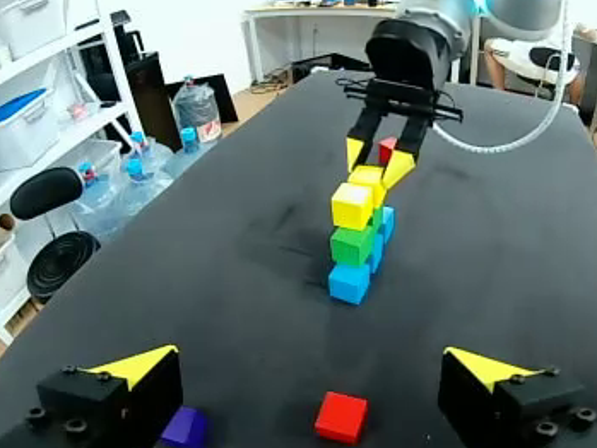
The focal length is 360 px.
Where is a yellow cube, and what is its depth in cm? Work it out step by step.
Location: (351, 204)
Edges: (352, 185), (352, 228)
Size in the image = 228 - 185 = 43 px
True size ≈ 3.9 cm
Depth = focal length × true size / size in the image = 360 × 3.9 / 43 = 32.7 cm
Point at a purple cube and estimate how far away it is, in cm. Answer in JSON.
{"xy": [183, 431], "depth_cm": 22.5}
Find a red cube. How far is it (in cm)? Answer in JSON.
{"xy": [339, 419], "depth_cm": 22.8}
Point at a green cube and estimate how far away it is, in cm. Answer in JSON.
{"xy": [351, 247], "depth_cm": 32.4}
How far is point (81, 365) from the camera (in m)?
0.299
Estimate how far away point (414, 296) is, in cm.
34.1
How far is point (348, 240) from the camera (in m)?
0.325
